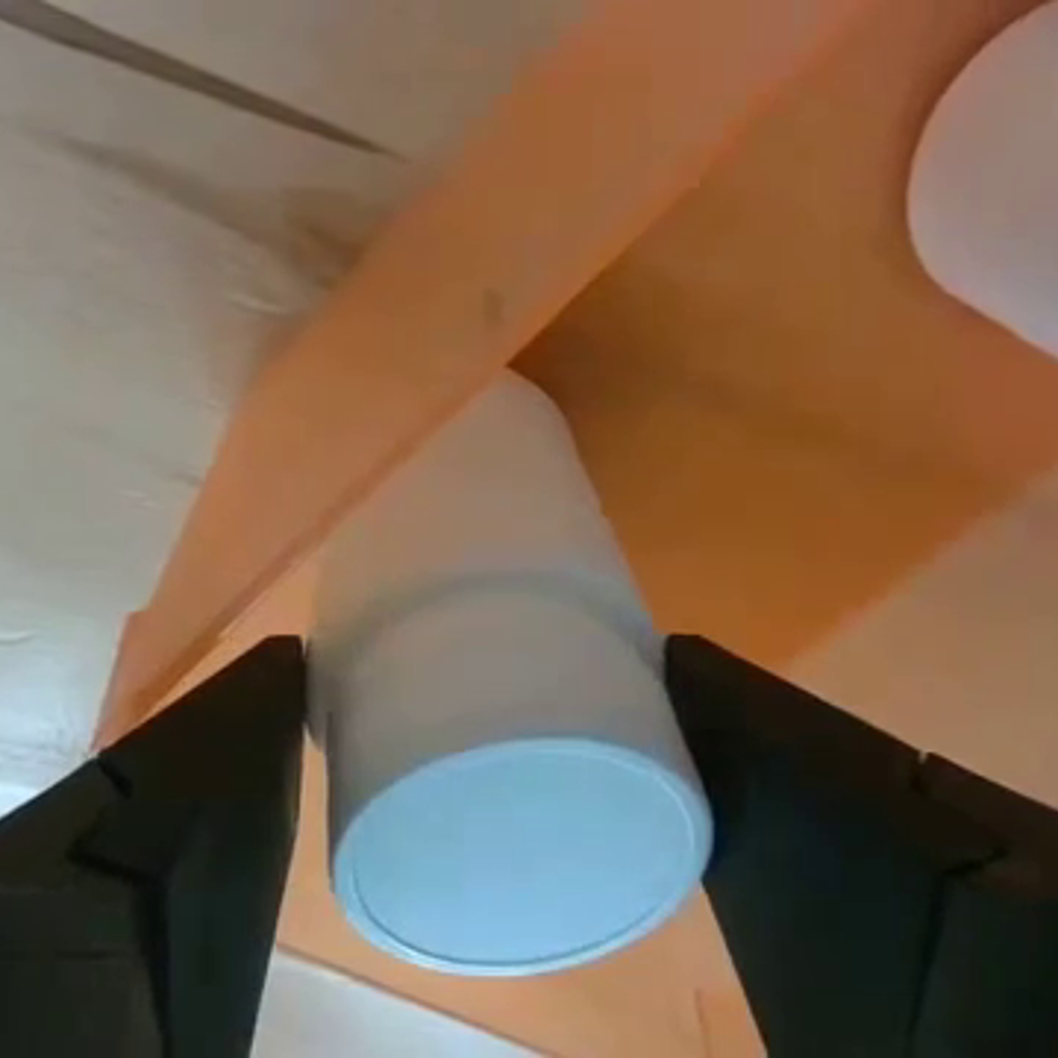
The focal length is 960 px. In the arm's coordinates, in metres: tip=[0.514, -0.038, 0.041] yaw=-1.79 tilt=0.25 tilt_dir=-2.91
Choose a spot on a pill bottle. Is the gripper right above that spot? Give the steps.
Pill bottle: at (489, 768)
Spot straight below the gripper: (500, 685)
Error right in the image ≈ -0.006 m
Error up in the image ≈ 0.013 m (measured in the arm's xy plane; from this camera angle, the point appears below the landing spot)
Image right, in the arm's axes = (cos(yaw), sin(yaw)) = (cos(-1.79), sin(-1.79)) = (-0.217, -0.976)
Image up, in the arm's axes = (-sin(yaw), cos(yaw)) = (0.976, -0.217)
Move = error right × image right + error up × image up = -0.006 × (-0.217, -0.976) + 0.013 × (0.976, -0.217) = (0.014, 0.003) m
Target = tip + move = (0.514, -0.038) + (0.014, 0.003) = (0.528, -0.035) m
Length of the move = √(0.014² + 0.003²) = 0.014 m
Lined up (within 0.02 m)? 0.014 < 0.02, so yes
